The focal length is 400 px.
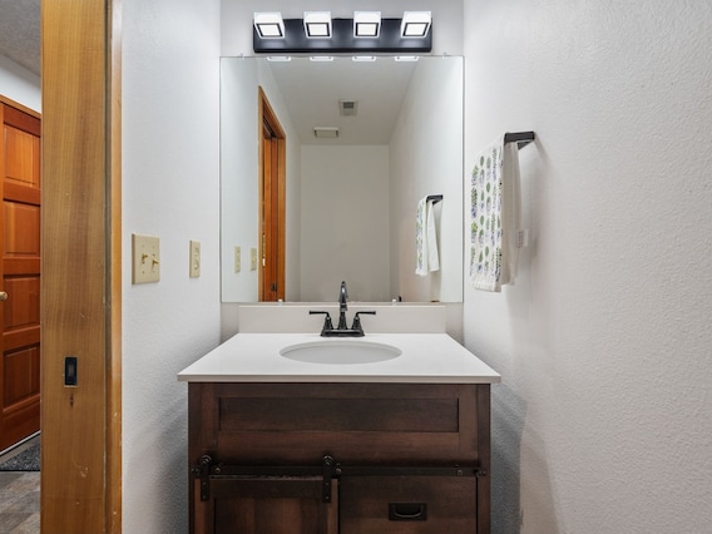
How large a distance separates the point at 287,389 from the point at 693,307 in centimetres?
84

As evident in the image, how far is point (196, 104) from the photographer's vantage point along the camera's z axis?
4.57 feet

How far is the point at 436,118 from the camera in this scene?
1675 millimetres

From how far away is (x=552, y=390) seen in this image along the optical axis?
0.97 metres

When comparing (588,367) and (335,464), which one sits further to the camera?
(335,464)

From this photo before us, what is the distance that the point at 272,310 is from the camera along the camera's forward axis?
164 centimetres

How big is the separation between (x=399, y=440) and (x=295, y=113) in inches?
52.4

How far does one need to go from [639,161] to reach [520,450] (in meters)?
0.84

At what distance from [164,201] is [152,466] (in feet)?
2.42

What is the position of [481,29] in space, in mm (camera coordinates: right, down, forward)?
(451, -855, 1463)

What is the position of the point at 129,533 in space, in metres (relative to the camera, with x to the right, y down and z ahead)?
(-0.54, 0.63, 0.94)

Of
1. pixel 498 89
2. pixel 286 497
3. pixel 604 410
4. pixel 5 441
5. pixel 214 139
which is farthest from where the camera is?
pixel 5 441

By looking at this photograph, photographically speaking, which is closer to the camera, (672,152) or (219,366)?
(672,152)

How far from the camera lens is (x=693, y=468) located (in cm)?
58

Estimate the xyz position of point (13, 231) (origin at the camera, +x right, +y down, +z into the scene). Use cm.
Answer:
(-205, -21, 233)

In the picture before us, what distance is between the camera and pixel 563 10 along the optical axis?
922 millimetres

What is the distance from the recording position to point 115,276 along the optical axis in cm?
86

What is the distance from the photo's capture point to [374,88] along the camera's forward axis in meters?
1.69

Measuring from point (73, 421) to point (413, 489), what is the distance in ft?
2.63

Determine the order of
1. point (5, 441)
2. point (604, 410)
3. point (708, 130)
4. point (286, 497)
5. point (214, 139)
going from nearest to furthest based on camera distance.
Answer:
point (708, 130)
point (604, 410)
point (286, 497)
point (214, 139)
point (5, 441)

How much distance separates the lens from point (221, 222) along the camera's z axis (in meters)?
1.67

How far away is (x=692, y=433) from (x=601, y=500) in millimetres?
289

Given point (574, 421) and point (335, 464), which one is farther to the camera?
point (335, 464)
